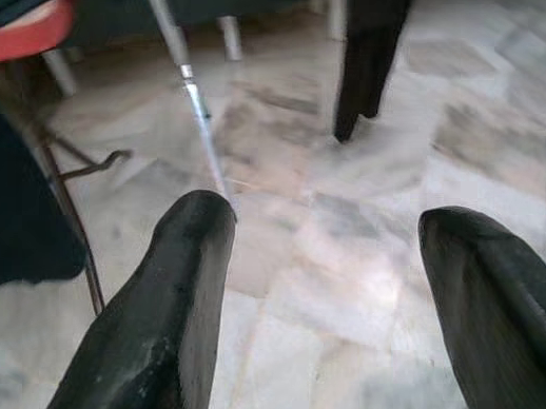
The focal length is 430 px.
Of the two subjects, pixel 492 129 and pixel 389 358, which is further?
pixel 492 129

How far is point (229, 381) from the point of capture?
822 millimetres

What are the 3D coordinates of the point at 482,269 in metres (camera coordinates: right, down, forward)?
(0.035, 0.011, 0.070)

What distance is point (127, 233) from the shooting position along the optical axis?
1.072 m

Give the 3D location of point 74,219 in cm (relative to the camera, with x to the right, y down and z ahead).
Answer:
(-38.3, 3.0, 86.1)

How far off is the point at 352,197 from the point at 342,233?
0.116 metres

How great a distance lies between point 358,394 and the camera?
785 millimetres

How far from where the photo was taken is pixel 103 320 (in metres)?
0.067

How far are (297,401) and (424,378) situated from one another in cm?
23.8

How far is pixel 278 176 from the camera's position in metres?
1.151

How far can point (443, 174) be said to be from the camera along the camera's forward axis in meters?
1.104

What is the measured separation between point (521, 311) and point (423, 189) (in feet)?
3.525

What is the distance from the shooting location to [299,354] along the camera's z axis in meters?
0.839

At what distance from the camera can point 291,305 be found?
90.6 cm

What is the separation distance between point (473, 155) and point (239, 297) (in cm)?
72.7

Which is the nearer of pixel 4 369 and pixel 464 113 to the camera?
pixel 4 369

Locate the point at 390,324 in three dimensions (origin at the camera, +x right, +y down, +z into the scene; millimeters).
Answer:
(237, 240, 859)

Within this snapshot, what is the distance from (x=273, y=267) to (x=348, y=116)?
1.409 feet

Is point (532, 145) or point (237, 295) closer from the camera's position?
point (237, 295)

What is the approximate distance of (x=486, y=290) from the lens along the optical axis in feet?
0.221
